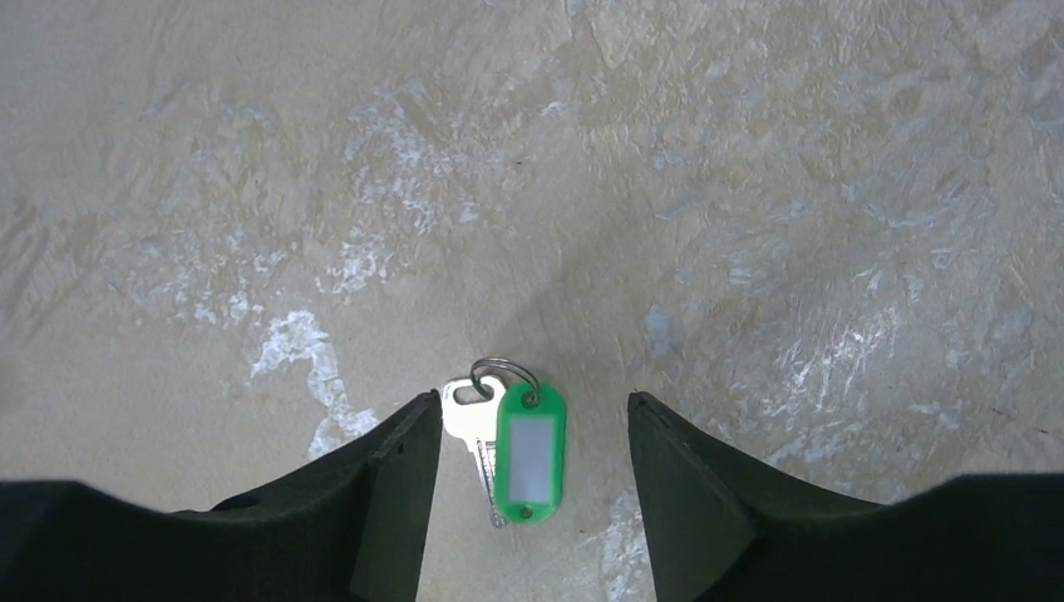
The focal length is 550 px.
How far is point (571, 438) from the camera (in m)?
0.176
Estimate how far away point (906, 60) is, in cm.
15.0
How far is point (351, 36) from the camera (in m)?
0.175
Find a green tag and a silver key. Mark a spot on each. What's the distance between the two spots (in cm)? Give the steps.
Green tag: pixel (530, 438), depth ≈ 17.5 cm
Silver key: pixel (471, 419), depth ≈ 18.0 cm
Offset in the image plane ≈ 2.0 cm
Depth offset = 18.0 - 17.5 = 0.5 cm
Distance = sqrt(offset in the image plane^2 + depth offset^2) = sqrt(2.0^2 + 0.5^2) = 2.1 cm
